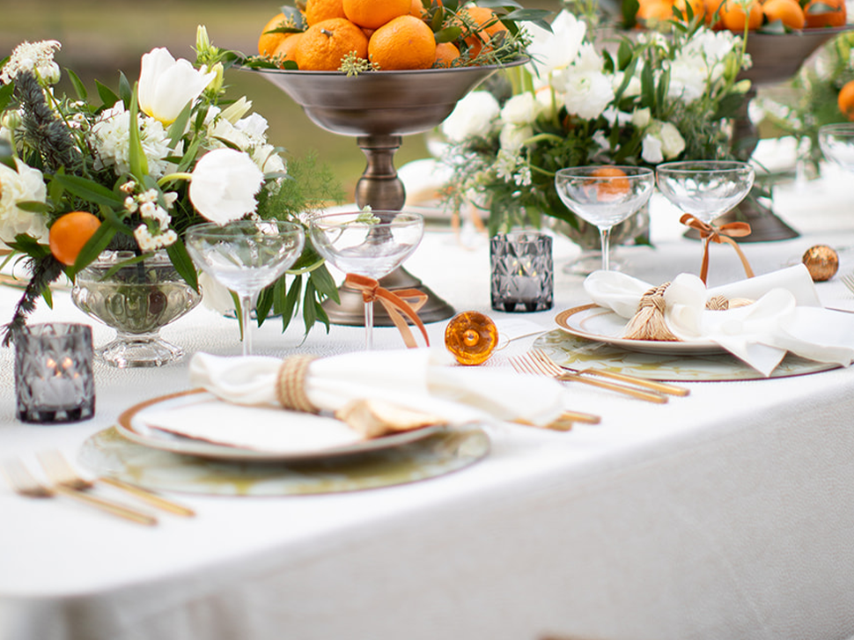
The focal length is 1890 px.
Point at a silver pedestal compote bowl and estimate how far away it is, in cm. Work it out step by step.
Location: (380, 141)
Edge pixels: (380, 72), (386, 323)
Apparent span = √((386 - 380)² + (323 - 72)²) = 251 px
True span ≈ 25.7 cm
Depth = focal length × true span / apparent span = 1890 × 25.7 / 251 = 193.5 cm
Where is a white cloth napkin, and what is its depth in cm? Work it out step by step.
Location: (390, 385)
Edge pixels: (190, 370), (561, 395)
Apparent span = √((561 - 190)² + (395 - 370)²) = 372 px
True span ≈ 30.2 cm
Depth = focal length × true span / apparent span = 1890 × 30.2 / 372 = 153.4 cm
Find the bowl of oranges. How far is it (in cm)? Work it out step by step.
Location: (389, 47)
Edge pixels: (246, 64), (543, 21)
Apparent span = √((543 - 246)² + (64 - 21)²) = 300 px
True span ≈ 30.4 cm
Depth = focal length × true span / apparent span = 1890 × 30.4 / 300 = 191.5 cm
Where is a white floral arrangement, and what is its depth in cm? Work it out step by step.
Location: (592, 108)
Edge pixels: (447, 165), (744, 48)
Apparent span = √((744 - 447)² + (165 - 48)²) = 319 px
True span ≈ 36.2 cm
Depth = focal length × true span / apparent span = 1890 × 36.2 / 319 = 214.5 cm
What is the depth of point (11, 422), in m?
1.591
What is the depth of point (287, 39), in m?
1.966
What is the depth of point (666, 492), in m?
1.521
